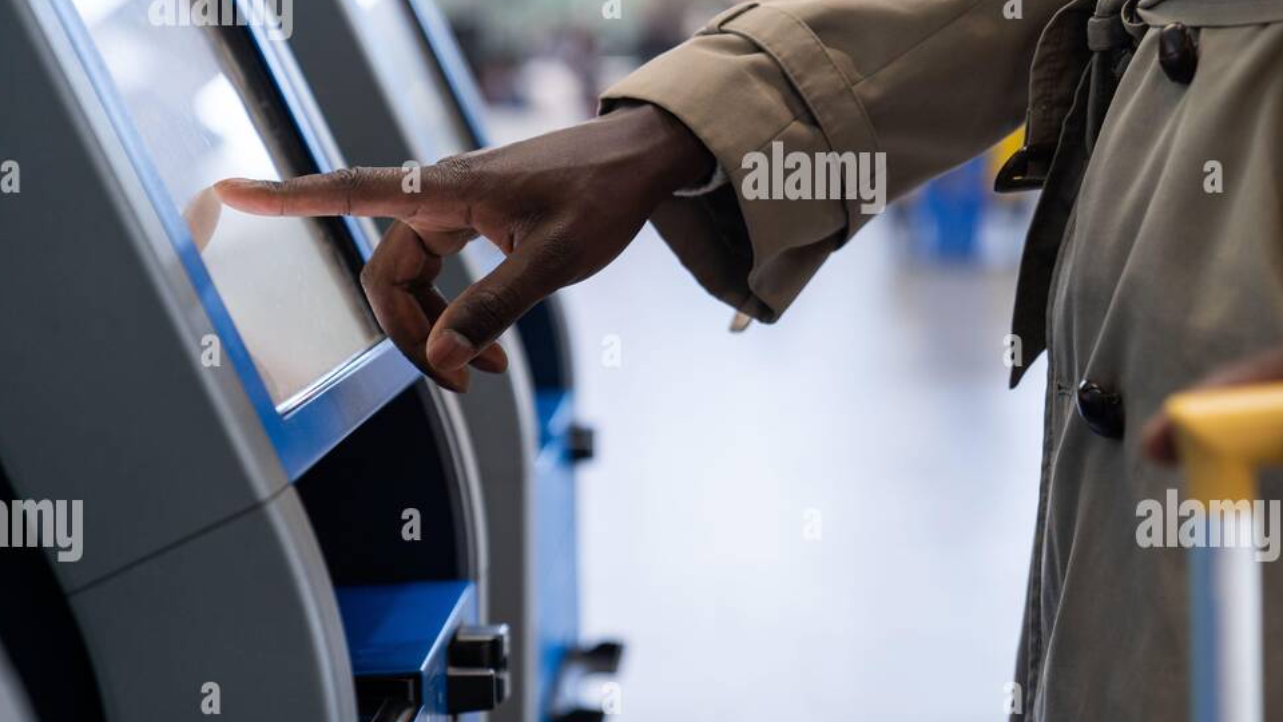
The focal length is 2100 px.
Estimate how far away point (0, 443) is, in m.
0.730
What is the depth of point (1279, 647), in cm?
74.5
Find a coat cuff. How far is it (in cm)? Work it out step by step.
Position in the image: (739, 121)
Opposite edges: (743, 6), (763, 318)
Span in pixels = sqrt((763 - 743)**2 + (318 - 6)**2) = 313 px
Actual span ~ 13.0 cm
Depth = focal length * actual span / span in pixels = 2100 * 13.0 / 313 = 87.2 cm
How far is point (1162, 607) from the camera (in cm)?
77.9
